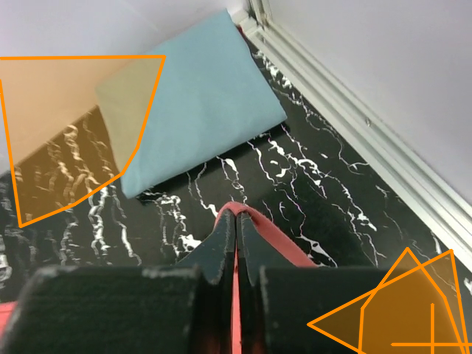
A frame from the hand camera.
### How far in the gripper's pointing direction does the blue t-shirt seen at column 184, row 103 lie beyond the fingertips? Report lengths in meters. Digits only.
0.291

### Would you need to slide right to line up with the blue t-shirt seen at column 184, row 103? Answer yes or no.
no

